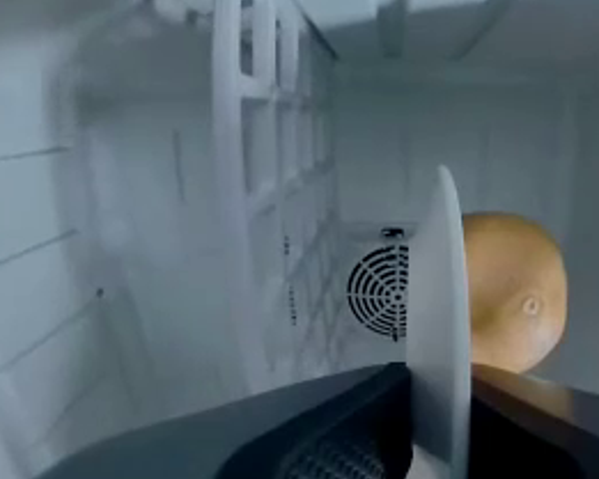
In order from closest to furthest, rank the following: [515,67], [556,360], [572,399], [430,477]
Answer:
[572,399] < [430,477] < [515,67] < [556,360]

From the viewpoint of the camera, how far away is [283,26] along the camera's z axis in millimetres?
131

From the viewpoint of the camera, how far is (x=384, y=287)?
255 mm

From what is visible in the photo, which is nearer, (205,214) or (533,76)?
(533,76)

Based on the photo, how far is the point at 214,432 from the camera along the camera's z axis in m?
0.079

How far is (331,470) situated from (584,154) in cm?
24.9

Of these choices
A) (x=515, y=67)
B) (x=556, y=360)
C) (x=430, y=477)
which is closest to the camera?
(x=430, y=477)

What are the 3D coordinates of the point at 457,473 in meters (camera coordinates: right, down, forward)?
(0.037, 0.064, 0.078)

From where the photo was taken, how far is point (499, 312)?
102mm

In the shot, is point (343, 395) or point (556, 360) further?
point (556, 360)

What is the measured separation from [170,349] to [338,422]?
0.257 metres

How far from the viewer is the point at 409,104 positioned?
0.718ft

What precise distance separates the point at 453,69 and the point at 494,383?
20.6 cm

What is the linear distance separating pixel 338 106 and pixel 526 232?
16.8cm

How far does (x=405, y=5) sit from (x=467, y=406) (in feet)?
0.453

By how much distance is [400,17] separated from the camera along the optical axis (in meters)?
0.123

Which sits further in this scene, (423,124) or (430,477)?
(423,124)

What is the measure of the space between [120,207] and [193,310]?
0.316 feet

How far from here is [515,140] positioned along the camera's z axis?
20.6 centimetres

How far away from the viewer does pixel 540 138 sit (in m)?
0.200

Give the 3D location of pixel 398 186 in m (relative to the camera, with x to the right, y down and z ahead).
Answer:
(0.069, -0.037, 0.238)

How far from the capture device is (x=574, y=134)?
18.9cm

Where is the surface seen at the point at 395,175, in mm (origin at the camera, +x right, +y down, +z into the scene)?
(67, -45, 236)
